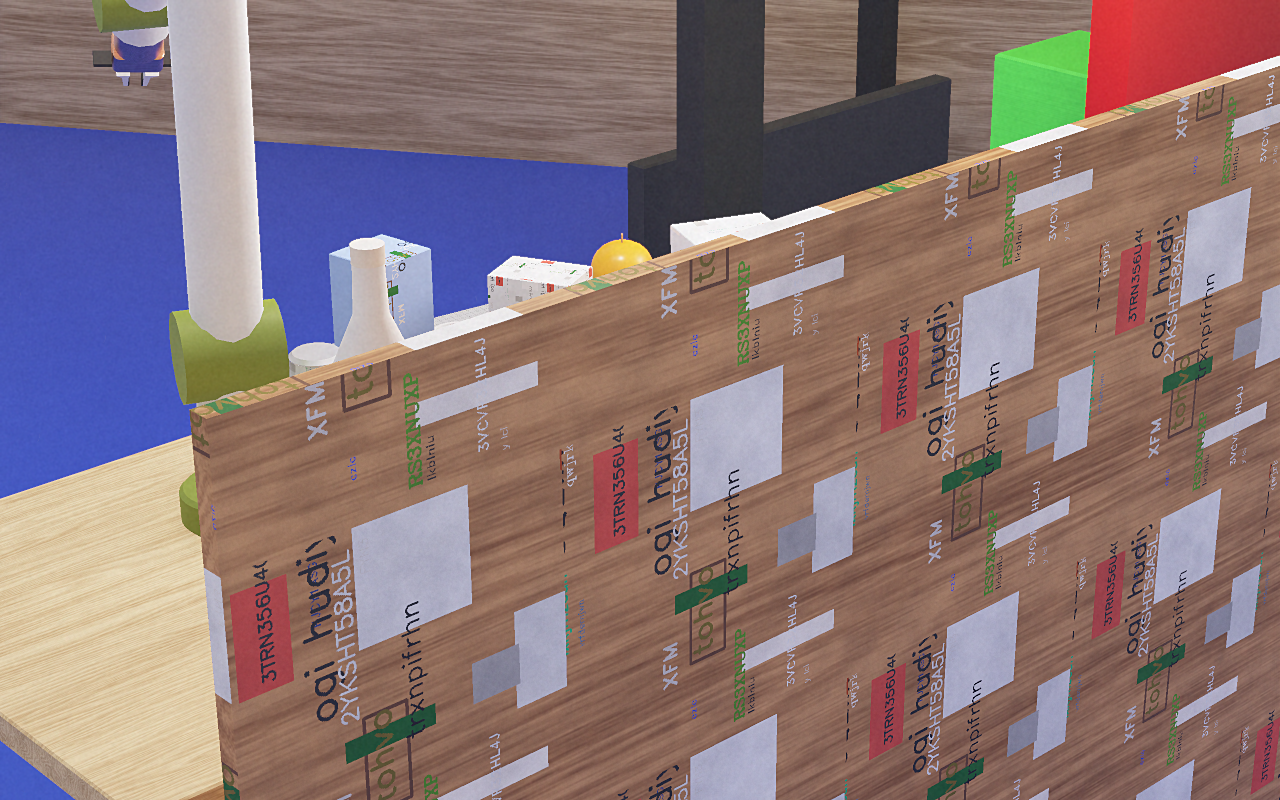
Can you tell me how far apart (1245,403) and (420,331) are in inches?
32.30

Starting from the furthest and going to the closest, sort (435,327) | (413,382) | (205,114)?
(435,327) > (205,114) > (413,382)

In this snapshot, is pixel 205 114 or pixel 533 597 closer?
pixel 533 597

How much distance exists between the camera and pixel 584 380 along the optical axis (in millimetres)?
1720

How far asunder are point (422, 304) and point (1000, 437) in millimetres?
597

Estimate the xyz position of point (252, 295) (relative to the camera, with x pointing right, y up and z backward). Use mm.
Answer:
(-345, 93, -2120)

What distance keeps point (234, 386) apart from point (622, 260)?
67.5cm

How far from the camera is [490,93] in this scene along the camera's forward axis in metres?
5.302

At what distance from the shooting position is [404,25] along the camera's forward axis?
5.289m

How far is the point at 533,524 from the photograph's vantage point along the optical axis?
1.728m

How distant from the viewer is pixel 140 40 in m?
2.370

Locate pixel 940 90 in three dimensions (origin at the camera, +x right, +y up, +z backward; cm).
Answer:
(61.6, 63.5, -488.8)

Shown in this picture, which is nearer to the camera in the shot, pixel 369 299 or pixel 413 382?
pixel 413 382

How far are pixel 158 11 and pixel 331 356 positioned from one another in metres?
0.383

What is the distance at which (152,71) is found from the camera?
8.104ft

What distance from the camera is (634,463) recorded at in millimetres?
1782

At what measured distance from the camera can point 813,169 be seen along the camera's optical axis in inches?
184.71

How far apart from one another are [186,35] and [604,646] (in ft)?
2.059

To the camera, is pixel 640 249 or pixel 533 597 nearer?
pixel 533 597

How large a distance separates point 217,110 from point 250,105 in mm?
39

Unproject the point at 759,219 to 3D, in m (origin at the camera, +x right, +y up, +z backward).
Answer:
(0.139, 0.210, -2.771)

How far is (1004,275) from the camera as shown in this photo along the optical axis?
202.9 cm

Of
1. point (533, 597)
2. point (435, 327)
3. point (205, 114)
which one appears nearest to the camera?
point (533, 597)
